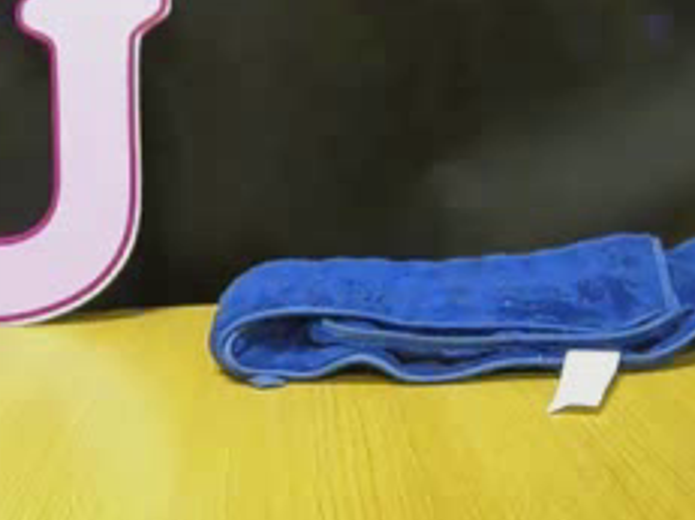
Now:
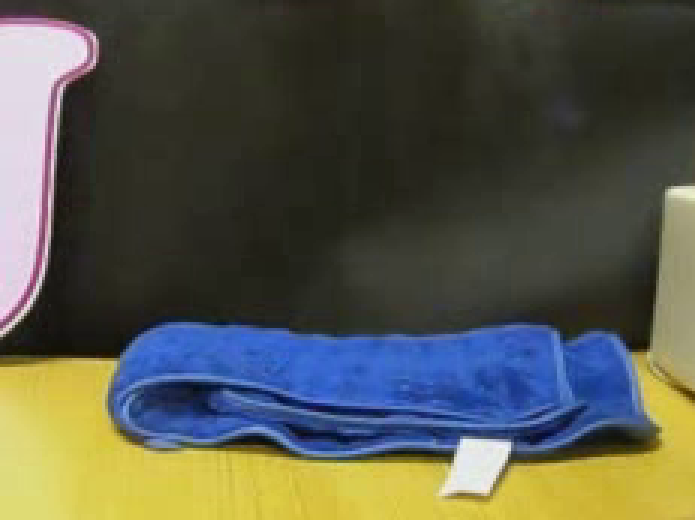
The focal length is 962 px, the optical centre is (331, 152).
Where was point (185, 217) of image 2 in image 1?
[275, 153]
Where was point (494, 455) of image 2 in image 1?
[602, 366]
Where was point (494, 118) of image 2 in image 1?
[576, 31]
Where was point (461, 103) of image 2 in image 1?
[541, 16]
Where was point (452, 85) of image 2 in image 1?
out of view
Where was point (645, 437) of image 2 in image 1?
out of view
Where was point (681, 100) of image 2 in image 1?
out of view
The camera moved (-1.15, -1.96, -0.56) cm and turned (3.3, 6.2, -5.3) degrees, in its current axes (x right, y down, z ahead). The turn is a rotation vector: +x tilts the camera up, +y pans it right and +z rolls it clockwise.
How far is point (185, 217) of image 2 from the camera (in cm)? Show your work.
In image 1: (275, 153)
Lens distortion: too large to triangulate
Depth by eye ≈ 74.7 cm
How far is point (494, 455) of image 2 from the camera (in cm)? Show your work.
In image 1: (602, 366)
Lens distortion: too large to triangulate
Depth by eye ≈ 51.3 cm
